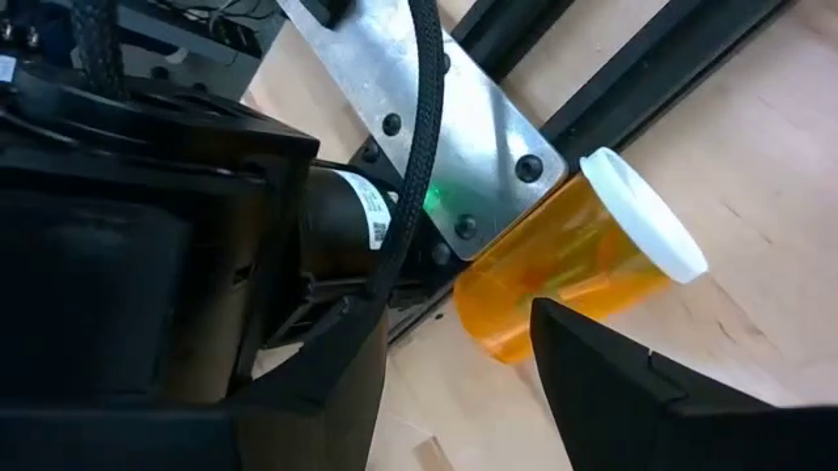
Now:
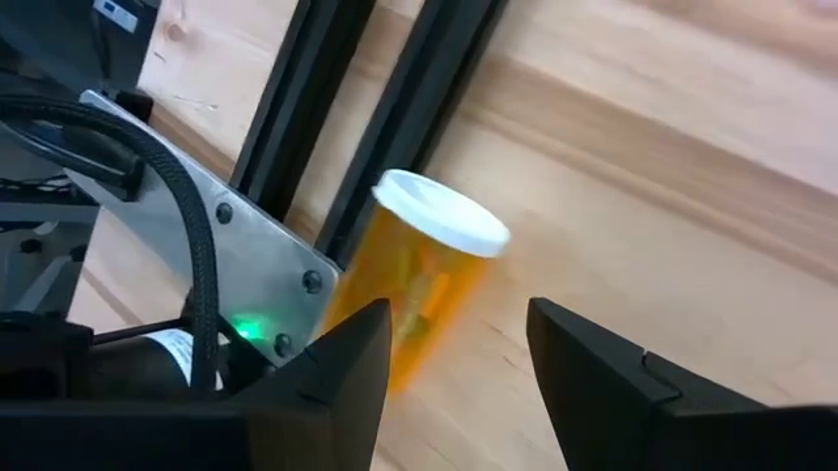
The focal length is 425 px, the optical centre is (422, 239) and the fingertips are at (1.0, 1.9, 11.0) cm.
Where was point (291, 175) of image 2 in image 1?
[525, 40]
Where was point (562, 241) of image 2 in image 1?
out of view
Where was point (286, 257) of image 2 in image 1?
[504, 131]
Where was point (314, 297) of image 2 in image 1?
[526, 186]
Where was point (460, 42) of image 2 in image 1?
out of view
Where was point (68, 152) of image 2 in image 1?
out of view
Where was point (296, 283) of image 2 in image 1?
[508, 164]
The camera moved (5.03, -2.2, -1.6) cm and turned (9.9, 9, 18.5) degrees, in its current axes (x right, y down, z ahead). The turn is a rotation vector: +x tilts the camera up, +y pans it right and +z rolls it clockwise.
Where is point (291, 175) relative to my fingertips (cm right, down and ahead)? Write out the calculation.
Match in image 1: (525, 40)
Lens distortion: small
Corrected for the turn = (525, 40) rotated by (-9.9, -9, -18.5) degrees = (402, 115)
Parallax in x = 402 − 291 = 111 px
Pixels from centre = 402 − 422 = -20 px
Depth = (focal length × move right − pixels from centre × move ahead) / parallax = (425 × 5.03 − (-20) × (-1.6)) / 111 = (2137.75 − 32) / 111 = 2105.75 / 111 = 19.0 cm
Right of the camera = (x − centre x) × depth / focal length = (291 − 422) × 19.0 / 425 = -5.9 cm
Down from the camera = (y − centre y) × depth / focal length = (175 − 239) × 19.0 / 425 = -2.9 cm
From the fingertips = (right, down, depth) − fingertips = (-5.9, -2.9, 19.0) − (1.0, 1.9, 11.0) = (-6.9, -4.8, 8.0) cm
Between the fingers? no
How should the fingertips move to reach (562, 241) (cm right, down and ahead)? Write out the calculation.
Match in image 1: out of view, so can't triangulate
Estimated depth ≈ 14.9 cm
Right of the camera = (x − centre x) × depth / focal length = (562 − 422) × 14.9 / 425 = 4.9 cm
Down from the camera = (y − centre y) × depth / focal length = (241 − 239) × 14.9 / 425 = 0.1 cm
From the fingertips = (right, down, depth) − fingertips = (4.9, 0.1, 14.9) − (1.0, 1.9, 11.0) = (3.9, -1.8, 3.9) cm
Between the fingers? no
